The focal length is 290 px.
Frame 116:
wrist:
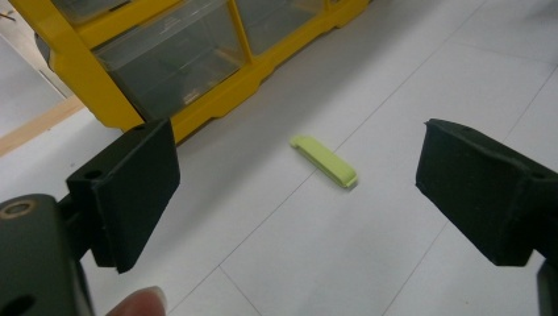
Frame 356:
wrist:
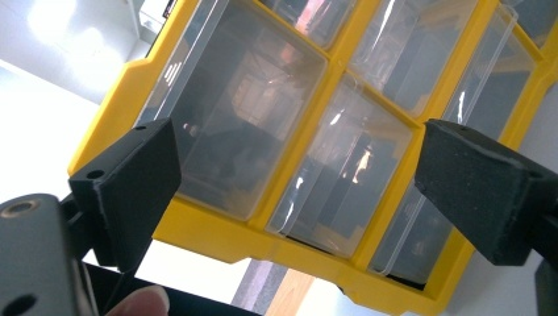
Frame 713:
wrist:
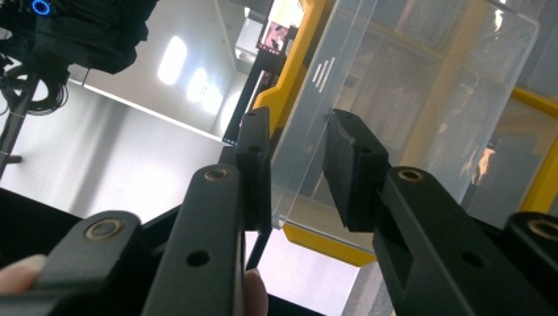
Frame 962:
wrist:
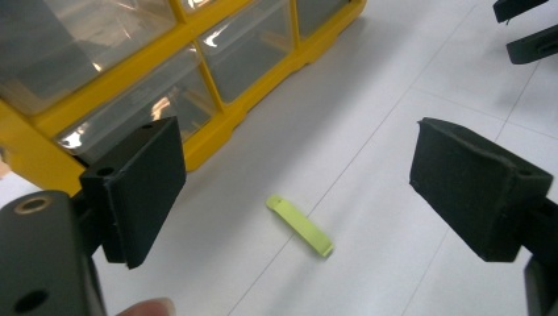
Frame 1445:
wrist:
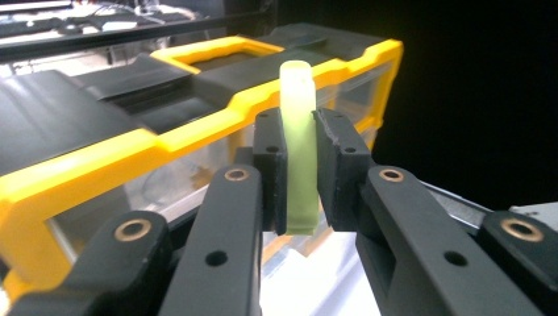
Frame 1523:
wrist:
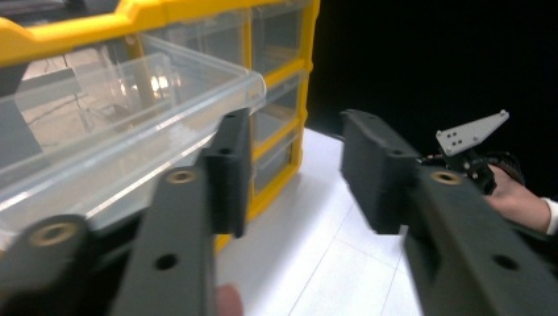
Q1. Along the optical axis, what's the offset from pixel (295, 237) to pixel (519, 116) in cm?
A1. It's 6.4 centimetres deeper.

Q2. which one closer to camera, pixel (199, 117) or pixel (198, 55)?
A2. Going with pixel (199, 117).

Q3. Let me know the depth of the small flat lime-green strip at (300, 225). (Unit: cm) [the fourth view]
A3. Maybe 22.3 centimetres.

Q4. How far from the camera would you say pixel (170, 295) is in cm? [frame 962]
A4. Maybe 21.5 centimetres.

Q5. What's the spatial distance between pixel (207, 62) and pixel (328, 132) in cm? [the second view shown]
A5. About 8.8 centimetres apart.

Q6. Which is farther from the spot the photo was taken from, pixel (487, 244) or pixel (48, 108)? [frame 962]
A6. The farther one is pixel (48, 108).

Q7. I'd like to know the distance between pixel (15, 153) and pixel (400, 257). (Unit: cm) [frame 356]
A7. They're about 206.6 centimetres apart.

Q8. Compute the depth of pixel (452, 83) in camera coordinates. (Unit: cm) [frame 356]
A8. It's roughly 22.4 centimetres from the lens.

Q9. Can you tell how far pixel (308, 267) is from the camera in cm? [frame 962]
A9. Roughly 21.4 centimetres from the viewpoint.

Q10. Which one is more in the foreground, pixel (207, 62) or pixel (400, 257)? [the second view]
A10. Pixel (207, 62) is closer.

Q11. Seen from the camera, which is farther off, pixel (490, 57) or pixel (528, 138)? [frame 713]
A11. That's pixel (528, 138).

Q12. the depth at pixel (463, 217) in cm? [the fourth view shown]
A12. Estimated at 7.9 centimetres.

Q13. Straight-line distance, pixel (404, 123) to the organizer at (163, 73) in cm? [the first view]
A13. 20.3 centimetres

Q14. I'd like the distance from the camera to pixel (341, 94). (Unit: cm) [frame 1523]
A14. Close to 63.6 centimetres.

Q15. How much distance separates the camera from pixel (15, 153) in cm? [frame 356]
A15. It's roughly 157.7 centimetres from the lens.

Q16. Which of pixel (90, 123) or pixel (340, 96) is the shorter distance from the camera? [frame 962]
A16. It's pixel (90, 123).

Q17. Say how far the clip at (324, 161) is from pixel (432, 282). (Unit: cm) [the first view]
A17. Close to 10.1 centimetres.

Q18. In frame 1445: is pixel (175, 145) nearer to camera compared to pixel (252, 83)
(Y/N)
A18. Y.

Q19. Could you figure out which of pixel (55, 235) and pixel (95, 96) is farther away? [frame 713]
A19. Pixel (95, 96) is farther.

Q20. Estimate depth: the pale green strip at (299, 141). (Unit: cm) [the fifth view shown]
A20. Close to 11.2 centimetres.

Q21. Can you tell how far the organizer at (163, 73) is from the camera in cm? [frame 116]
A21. Estimated at 23.6 centimetres.

